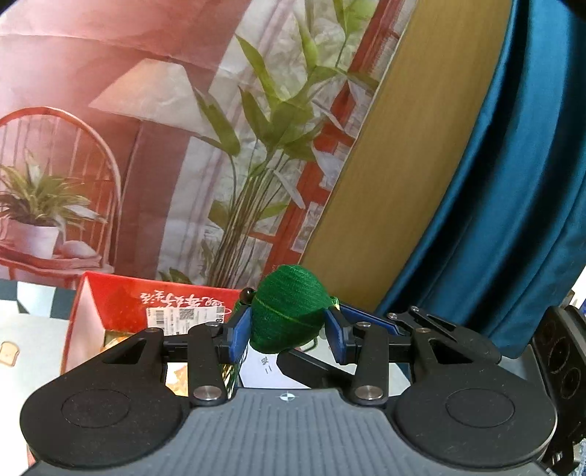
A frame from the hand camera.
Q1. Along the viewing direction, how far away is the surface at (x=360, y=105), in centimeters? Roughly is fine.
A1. Roughly 60 centimeters

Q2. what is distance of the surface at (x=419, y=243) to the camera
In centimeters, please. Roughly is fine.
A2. Roughly 70 centimeters

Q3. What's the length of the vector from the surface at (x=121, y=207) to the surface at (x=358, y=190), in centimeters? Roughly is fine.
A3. Roughly 58 centimeters

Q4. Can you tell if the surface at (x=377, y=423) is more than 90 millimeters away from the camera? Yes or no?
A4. No

